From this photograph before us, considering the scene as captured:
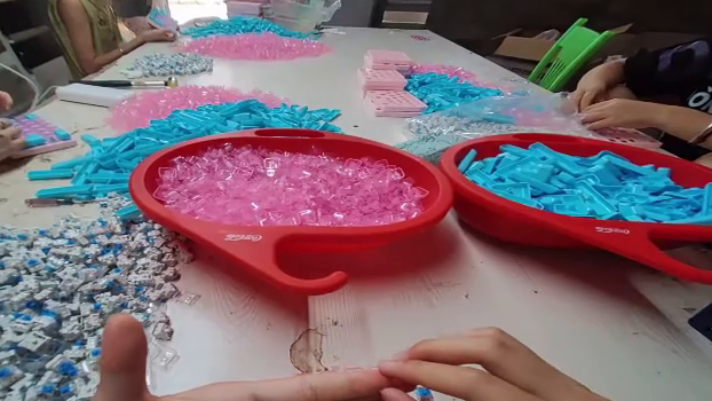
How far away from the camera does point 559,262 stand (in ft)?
1.504

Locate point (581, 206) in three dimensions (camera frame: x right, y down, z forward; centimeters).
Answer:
(22.6, 1.2, 41.4)

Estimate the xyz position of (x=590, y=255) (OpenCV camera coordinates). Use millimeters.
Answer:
(280, 92, 480)

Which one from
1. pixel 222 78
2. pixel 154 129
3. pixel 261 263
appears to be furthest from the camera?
pixel 222 78

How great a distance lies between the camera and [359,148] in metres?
0.484

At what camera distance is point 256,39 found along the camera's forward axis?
1.300m

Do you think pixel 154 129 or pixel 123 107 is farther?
pixel 123 107

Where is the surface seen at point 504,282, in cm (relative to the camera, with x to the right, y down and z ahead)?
(16.0, 12.1, 40.9)

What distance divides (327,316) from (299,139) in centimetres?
29.7

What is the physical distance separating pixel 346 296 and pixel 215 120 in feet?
1.365

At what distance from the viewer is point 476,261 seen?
17.21 inches

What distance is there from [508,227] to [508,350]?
11.04 inches

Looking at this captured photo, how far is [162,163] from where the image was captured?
37.5 cm

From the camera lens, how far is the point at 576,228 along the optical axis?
0.363 meters

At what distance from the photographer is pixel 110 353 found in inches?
4.79

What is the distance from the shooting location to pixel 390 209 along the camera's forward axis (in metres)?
0.428

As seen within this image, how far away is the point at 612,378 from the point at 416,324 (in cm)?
16.5

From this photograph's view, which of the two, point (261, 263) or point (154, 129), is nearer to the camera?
point (261, 263)

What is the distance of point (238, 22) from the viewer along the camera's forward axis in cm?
158.1

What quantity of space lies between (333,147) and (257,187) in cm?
13.5

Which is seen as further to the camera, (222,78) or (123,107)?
(222,78)

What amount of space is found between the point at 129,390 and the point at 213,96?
2.336ft

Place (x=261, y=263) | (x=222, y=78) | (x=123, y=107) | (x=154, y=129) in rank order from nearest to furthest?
(x=261, y=263)
(x=154, y=129)
(x=123, y=107)
(x=222, y=78)
